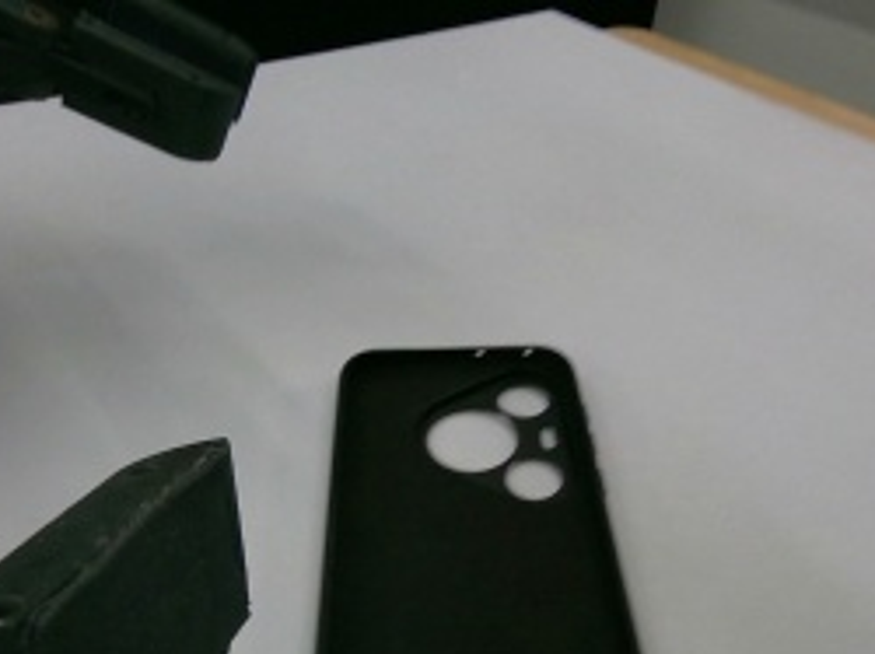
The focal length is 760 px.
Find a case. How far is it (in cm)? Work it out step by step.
Location: (463, 645)
Edge pixels: (323, 592), (624, 592)
Size in the image = 624 − 323 = 301 px
Real size ≈ 8.0 cm
Depth = focal length × real size / size in the image = 760 × 8.0 / 301 = 20.2 cm
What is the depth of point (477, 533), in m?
0.217
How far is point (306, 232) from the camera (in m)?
0.332
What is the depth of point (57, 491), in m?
0.217
